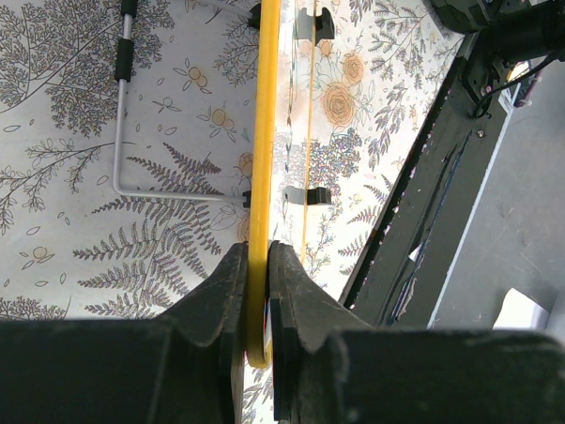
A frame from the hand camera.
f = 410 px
measured depth of the whiteboard at (265, 105)	12.3 cm
